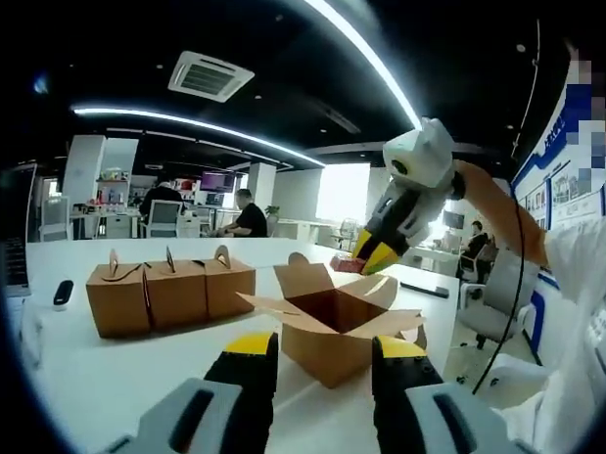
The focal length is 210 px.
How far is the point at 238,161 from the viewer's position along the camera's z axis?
6.00 meters

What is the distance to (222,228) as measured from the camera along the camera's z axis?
2.66 m

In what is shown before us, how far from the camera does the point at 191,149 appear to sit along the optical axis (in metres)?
4.93

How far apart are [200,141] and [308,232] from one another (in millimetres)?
3580

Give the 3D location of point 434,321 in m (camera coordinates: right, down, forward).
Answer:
(0.283, 0.202, 0.347)

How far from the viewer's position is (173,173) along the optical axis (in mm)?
5151

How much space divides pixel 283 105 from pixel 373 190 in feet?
9.29

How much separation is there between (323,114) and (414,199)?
11.679ft

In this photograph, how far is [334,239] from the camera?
15.900 ft

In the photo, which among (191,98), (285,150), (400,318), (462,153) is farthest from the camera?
(285,150)

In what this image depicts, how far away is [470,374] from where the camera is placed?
772mm

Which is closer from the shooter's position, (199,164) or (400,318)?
(400,318)

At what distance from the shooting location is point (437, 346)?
0.25m

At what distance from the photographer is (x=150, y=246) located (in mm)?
712

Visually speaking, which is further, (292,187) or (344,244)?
(292,187)

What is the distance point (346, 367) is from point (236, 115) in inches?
160.37

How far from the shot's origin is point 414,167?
193 mm

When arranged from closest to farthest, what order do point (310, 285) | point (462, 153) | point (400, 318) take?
point (400, 318)
point (310, 285)
point (462, 153)

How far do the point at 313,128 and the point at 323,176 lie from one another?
1.69 meters

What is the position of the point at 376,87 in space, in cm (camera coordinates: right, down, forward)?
(92.9, -190.7, 219.1)

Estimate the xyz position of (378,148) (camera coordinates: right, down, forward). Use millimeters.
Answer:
(1549, -1688, 3930)

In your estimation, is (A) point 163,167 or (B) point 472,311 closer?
(B) point 472,311

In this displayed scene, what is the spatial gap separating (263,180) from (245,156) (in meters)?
0.92
